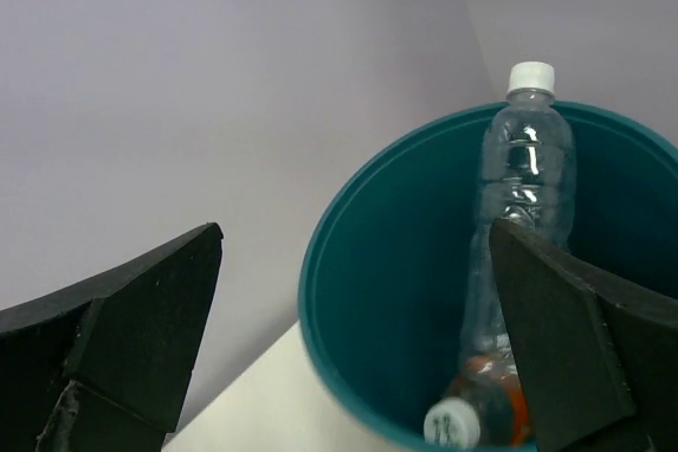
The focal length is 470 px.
Prompt: What is the distance that the fingertips are from the white cap located at [464, 423]?
1) 0.138 m
2) 0.211 m
Response: 1

